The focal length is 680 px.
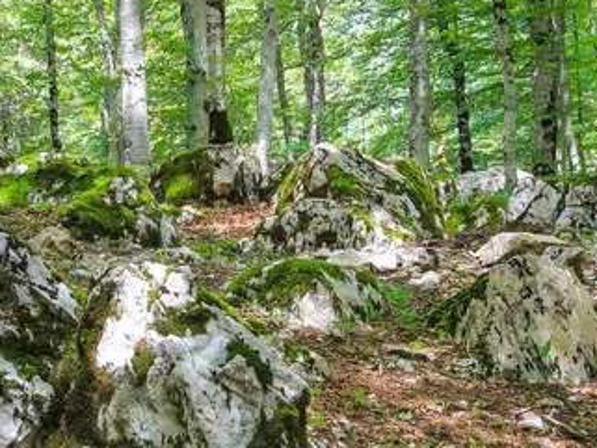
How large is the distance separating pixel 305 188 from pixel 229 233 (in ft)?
4.35

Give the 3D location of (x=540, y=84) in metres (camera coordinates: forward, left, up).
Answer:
(14.78, -5.08, 2.98)

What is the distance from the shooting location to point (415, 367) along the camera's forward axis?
5.74 m

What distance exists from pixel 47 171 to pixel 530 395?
7805 millimetres

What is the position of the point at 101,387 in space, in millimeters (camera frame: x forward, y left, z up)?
(3734, 1089, -898)

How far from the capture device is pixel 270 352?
13.2ft

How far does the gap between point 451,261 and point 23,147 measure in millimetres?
24689

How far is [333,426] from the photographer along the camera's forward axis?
14.9 ft

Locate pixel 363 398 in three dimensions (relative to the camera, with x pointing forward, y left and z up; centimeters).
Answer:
(502, -45, -123)

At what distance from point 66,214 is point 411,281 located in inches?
168

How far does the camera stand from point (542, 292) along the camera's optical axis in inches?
228

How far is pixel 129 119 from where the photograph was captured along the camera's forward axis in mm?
11941

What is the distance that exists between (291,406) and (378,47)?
53.1 feet

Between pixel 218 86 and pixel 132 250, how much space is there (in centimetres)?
622

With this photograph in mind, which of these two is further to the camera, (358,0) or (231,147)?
(358,0)

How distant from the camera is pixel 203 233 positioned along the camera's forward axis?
10.1 metres

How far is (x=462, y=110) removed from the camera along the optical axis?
19.9m

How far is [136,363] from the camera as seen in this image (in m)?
3.69

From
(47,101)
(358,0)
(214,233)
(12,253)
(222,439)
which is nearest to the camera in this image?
(222,439)

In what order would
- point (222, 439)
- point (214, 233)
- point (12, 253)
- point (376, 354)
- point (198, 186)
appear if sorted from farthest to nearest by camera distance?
1. point (198, 186)
2. point (214, 233)
3. point (376, 354)
4. point (12, 253)
5. point (222, 439)

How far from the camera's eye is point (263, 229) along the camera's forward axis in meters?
8.89

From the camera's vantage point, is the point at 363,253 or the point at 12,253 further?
the point at 363,253

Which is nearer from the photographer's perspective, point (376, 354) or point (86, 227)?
point (376, 354)
